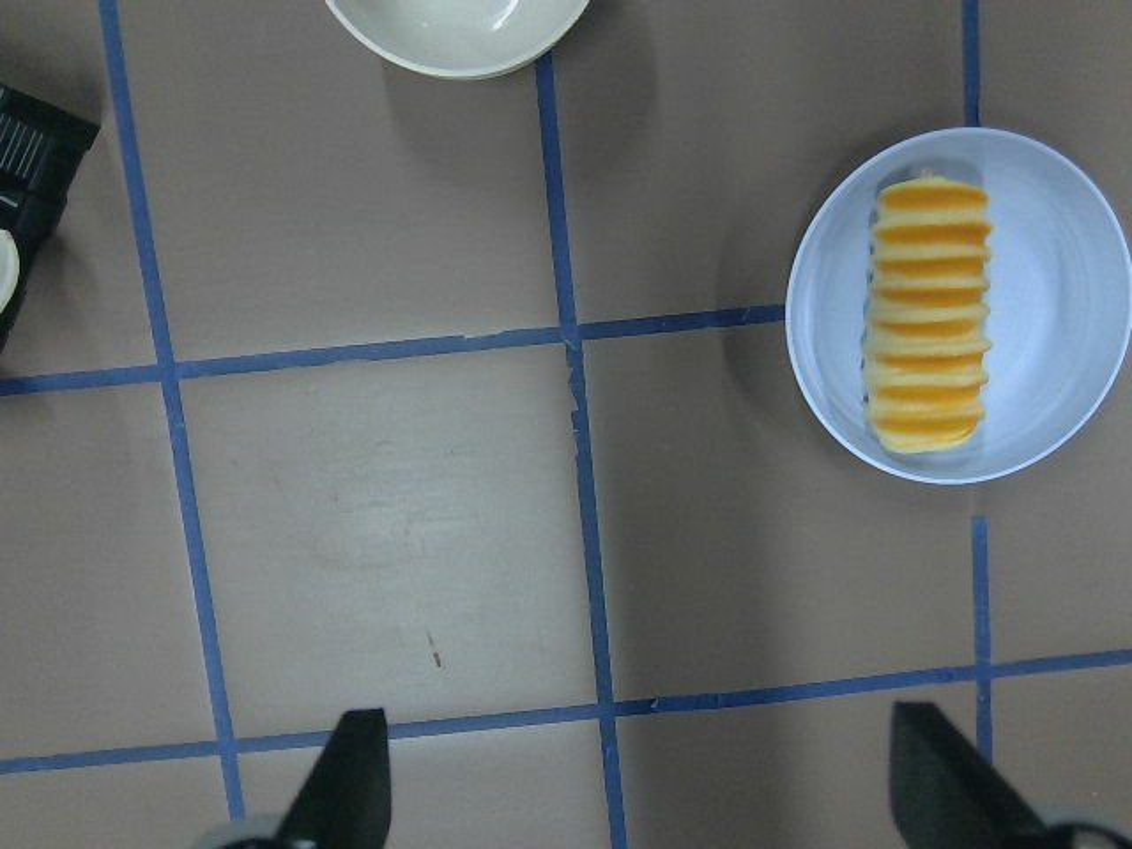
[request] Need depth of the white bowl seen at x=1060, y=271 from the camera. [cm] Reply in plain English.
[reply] That's 48.7 centimetres.
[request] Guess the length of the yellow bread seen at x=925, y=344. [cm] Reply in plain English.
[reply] It's about 15.1 centimetres long.
